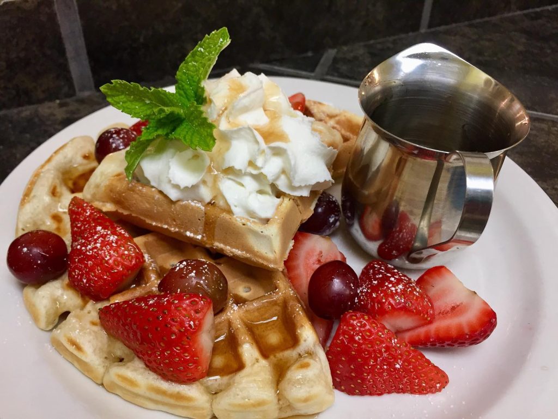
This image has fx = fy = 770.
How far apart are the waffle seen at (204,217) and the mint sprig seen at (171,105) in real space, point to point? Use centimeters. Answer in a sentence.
The mint sprig seen at (171,105) lies at a distance from the waffle seen at (204,217) of about 4.3 centimeters.
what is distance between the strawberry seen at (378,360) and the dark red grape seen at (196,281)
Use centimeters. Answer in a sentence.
Taking depth into account, the strawberry seen at (378,360) and the dark red grape seen at (196,281) are 6.8 centimeters apart.
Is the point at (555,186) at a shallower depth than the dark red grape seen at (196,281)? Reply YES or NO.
NO
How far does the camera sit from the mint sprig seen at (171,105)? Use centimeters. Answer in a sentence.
Looking through the camera, the mint sprig seen at (171,105) is about 28.6 centimeters away.
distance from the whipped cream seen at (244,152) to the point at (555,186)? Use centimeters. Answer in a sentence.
The 3D distance between the whipped cream seen at (244,152) and the point at (555,186) comes to 16.4 centimeters.
